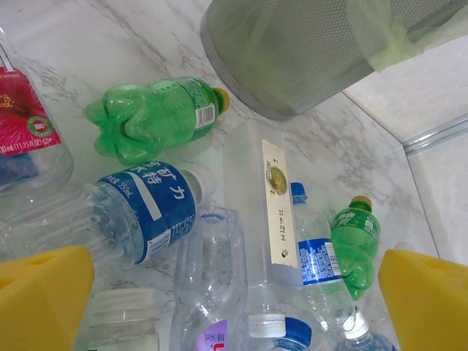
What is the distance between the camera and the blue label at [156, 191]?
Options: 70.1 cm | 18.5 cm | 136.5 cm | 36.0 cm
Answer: 18.5 cm
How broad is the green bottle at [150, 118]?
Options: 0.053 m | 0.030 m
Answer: 0.053 m
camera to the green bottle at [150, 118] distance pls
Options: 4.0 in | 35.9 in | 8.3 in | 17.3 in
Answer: 8.3 in
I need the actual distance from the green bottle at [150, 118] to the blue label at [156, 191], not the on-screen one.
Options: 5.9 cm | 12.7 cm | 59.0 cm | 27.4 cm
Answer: 5.9 cm
